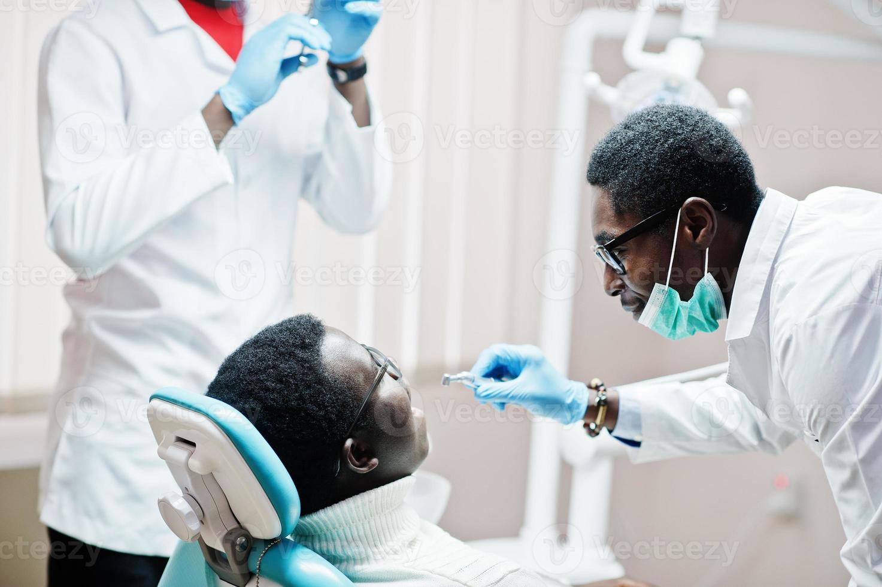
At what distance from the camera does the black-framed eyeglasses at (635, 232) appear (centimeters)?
120.9 centimeters
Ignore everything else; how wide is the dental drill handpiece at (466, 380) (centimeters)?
1.7 centimeters
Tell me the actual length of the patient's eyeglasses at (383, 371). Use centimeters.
12.9 centimeters
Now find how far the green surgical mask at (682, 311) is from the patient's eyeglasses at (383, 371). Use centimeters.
35.0 centimeters
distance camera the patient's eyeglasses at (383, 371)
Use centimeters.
113.7 centimeters
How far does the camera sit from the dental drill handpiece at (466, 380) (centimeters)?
135.1 centimeters
